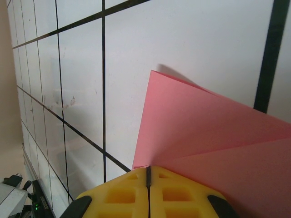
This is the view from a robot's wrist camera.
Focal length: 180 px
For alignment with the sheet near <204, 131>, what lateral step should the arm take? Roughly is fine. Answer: 0.02 m right.
